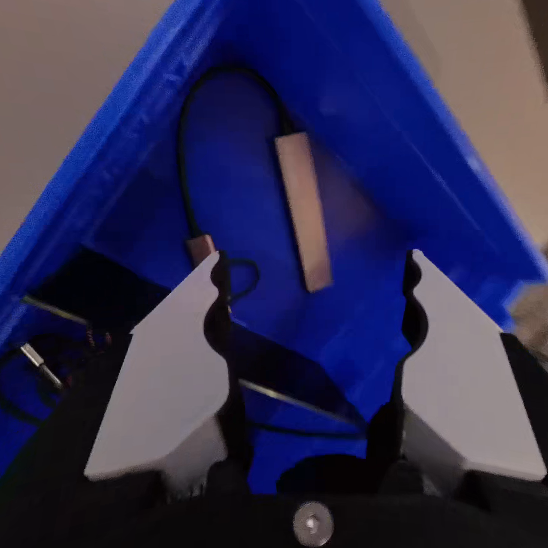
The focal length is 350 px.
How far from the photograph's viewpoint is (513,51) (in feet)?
0.75

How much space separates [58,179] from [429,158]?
0.14 metres

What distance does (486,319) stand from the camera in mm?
87

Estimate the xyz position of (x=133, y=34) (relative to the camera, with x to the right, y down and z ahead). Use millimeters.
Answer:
(-64, -114, 180)

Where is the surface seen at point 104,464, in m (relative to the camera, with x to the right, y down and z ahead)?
(-0.028, 0.033, 0.064)

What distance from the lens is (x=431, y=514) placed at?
1.84 inches

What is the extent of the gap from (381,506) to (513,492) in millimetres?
24

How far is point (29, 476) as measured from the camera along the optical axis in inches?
2.50

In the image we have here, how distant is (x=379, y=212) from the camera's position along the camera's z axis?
0.815ft

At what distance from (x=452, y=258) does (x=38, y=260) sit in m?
0.23

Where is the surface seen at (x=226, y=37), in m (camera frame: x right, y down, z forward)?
(-0.020, -0.113, 0.175)

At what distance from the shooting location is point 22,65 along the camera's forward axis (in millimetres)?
175

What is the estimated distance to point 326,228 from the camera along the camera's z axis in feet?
0.79

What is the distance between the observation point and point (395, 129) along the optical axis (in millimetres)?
152

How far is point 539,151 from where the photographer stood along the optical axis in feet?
0.88

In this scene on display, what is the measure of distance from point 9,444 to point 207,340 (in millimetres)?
204

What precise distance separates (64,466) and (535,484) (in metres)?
0.08
